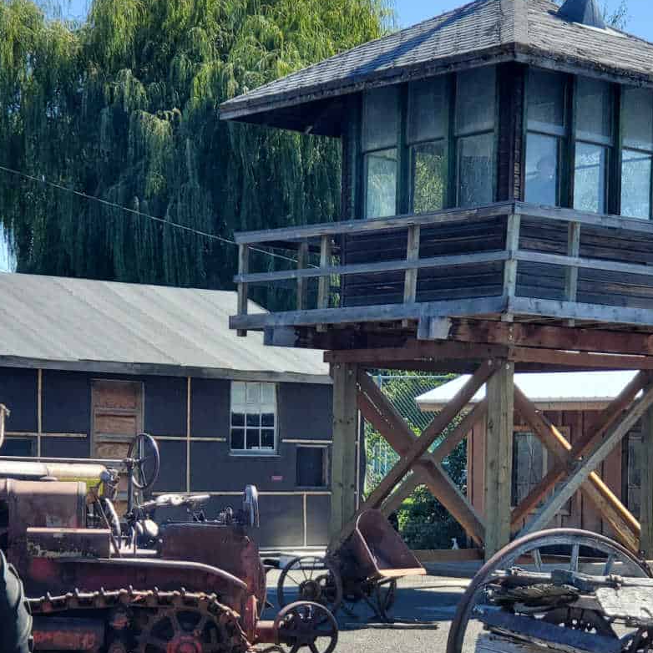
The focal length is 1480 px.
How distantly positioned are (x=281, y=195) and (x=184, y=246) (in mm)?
2885

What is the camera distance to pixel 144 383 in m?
26.3

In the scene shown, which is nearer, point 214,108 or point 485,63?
point 485,63

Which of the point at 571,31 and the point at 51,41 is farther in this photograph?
the point at 51,41

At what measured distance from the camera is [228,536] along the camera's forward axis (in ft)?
38.3

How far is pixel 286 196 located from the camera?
36.9 m

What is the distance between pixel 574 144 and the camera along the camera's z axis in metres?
17.4

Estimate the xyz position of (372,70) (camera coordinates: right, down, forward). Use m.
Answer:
(0.55, -3.06, 17.56)

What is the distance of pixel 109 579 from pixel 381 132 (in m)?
9.00

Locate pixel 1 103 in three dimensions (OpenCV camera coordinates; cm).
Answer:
(-815, -558, 3715)

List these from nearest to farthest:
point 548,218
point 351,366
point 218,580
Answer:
point 218,580 < point 548,218 < point 351,366

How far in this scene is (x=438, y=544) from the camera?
28.6 m

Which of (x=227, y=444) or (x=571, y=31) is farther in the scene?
(x=227, y=444)

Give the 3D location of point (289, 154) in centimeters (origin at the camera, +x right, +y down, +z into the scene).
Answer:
(-93, -430, 3695)

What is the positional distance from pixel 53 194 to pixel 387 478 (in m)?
20.6

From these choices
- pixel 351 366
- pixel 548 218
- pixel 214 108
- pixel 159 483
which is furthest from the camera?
pixel 214 108

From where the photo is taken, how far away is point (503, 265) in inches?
655

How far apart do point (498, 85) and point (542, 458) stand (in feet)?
40.1

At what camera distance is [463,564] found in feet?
80.4

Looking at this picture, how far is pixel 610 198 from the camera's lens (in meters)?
17.7

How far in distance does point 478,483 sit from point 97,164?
1409 centimetres

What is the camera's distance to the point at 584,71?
16534 millimetres

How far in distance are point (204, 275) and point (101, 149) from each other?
4.06 meters
